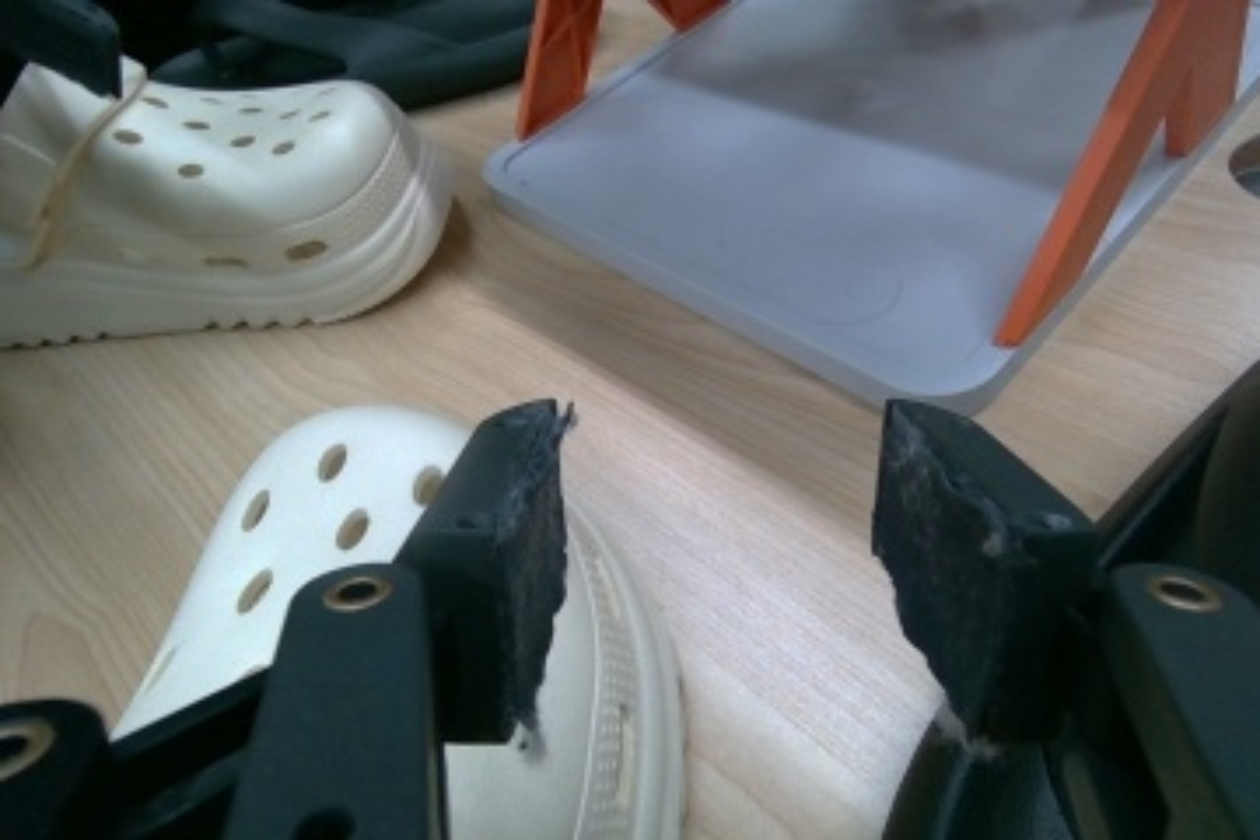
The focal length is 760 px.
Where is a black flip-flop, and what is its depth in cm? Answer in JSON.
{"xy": [435, 50], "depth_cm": 39.4}
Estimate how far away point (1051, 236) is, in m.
0.21
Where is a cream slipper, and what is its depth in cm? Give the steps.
Location: (180, 208)
Edge pixels: (180, 90), (188, 328)
Size in the image = √((188 - 180)² + (328 - 90)²) = 238 px
True size ≈ 9.4 cm
Distance = focal length × true size / size in the image = 760 × 9.4 / 238 = 30.0 cm
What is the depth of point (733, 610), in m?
0.20
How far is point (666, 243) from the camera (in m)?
0.28
